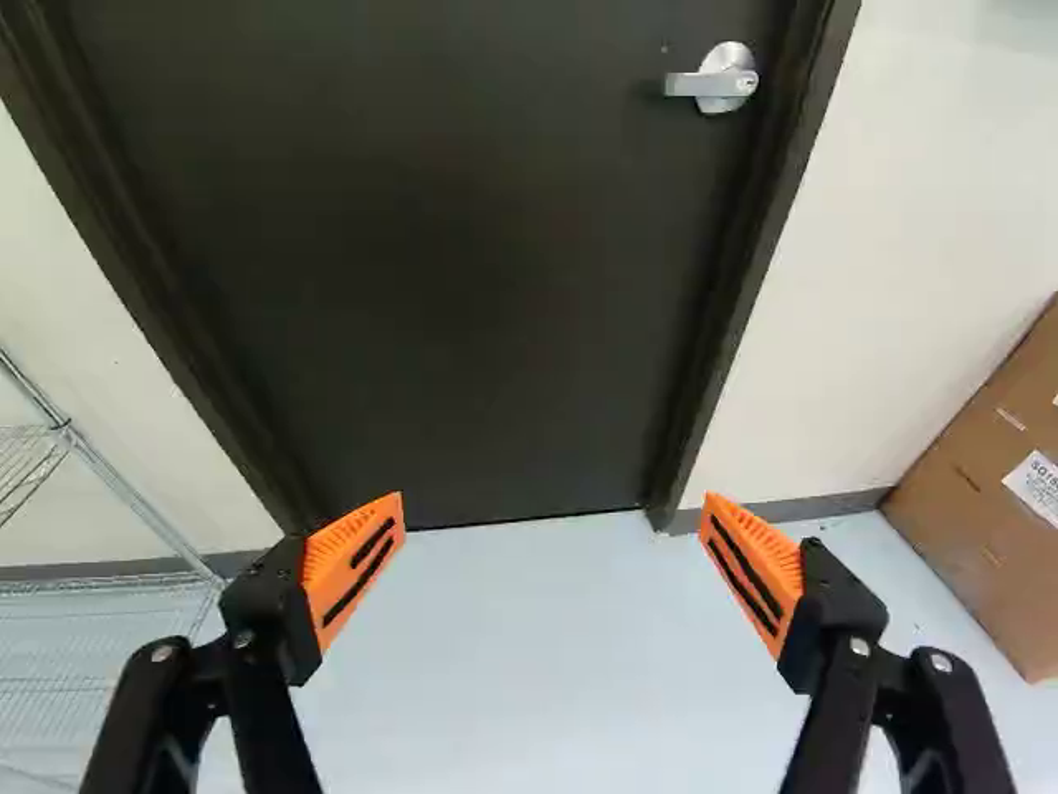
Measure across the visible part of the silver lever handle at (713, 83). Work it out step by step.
True size ≈ 7.1 cm
Endpoints: (702, 64), (729, 109)
Size in pixels = √((729 - 702)² + (109 - 64)²) = 52 px
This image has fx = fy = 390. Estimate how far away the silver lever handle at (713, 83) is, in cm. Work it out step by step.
Depth = focal length × true size / size in pixels = 390 × 7.1 / 52 = 53.2 cm
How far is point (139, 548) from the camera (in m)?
0.926
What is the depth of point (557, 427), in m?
0.932
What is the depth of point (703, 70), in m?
0.526
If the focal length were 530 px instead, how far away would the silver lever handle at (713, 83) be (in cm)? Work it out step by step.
Depth = focal length × true size / size in pixels = 530 × 7.1 / 52 = 72.4 cm
